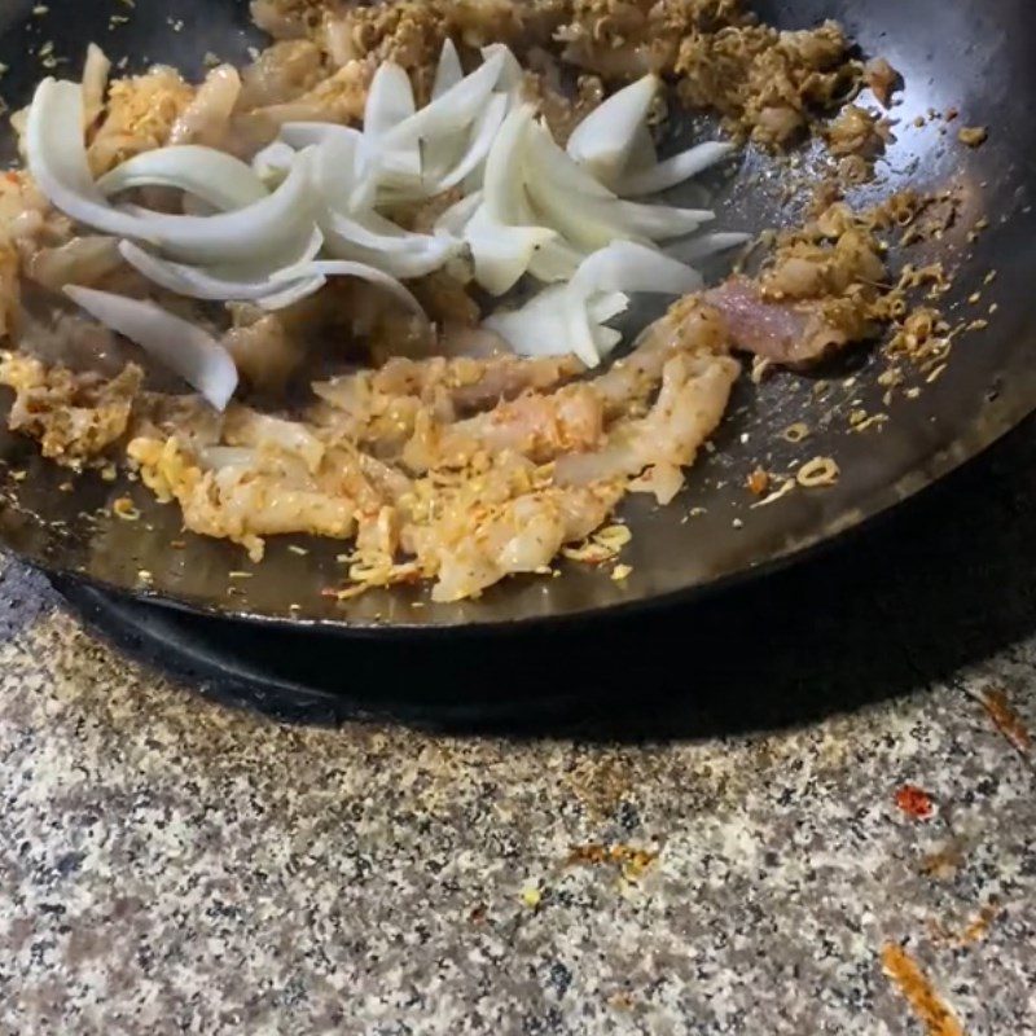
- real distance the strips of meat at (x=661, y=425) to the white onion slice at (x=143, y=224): 6.2 inches.
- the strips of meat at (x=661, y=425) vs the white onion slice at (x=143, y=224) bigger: The white onion slice.
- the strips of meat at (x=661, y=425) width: 0.6 inches.
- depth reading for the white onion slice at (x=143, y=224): 21.8 inches.
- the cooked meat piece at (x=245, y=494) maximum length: 2.2 inches.
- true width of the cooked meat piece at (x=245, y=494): 0.9 inches.
